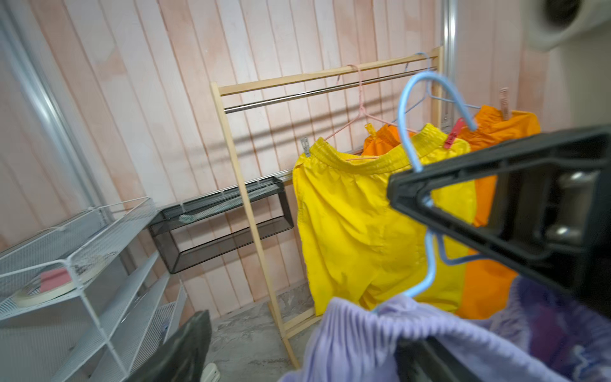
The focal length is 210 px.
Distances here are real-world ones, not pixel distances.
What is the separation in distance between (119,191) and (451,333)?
2.294 feet

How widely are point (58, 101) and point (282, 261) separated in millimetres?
689

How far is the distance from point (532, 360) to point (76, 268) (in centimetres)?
50.8

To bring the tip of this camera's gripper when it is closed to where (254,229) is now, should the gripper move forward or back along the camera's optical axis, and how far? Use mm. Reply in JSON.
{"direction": "forward", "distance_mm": 360}

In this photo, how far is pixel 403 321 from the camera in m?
0.078

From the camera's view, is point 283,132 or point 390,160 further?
point 283,132

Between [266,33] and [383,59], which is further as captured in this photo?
[383,59]

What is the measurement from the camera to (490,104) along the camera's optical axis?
72.1 centimetres

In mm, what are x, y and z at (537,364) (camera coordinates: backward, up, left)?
(-75, -55, -84)

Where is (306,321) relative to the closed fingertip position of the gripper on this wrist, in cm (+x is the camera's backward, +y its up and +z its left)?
(-49.5, -27.6, -1.7)

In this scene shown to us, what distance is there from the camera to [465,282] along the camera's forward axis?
53.3 centimetres

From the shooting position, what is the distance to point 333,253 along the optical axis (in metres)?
0.605

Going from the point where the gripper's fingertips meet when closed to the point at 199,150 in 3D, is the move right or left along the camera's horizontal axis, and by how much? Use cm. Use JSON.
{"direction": "left", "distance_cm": 28.0}

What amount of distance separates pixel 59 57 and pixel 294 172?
560mm

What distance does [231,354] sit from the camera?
0.570 metres

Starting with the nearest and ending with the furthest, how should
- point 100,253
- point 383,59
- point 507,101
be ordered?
point 100,253, point 507,101, point 383,59

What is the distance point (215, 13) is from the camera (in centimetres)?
54.4

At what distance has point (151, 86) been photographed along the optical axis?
524 millimetres

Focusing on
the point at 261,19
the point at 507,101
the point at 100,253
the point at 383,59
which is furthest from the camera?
the point at 383,59

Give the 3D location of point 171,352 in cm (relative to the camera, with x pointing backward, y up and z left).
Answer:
(-6.9, -4.8, 4.2)

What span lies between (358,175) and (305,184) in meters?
0.150

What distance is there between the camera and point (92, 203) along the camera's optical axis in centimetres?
51.9

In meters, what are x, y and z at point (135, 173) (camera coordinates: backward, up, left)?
(-0.550, 0.053, 0.424)

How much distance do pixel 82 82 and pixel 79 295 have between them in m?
0.430

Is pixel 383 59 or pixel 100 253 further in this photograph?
pixel 383 59

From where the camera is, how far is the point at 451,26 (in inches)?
29.29

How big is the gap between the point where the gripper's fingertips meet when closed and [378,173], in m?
0.465
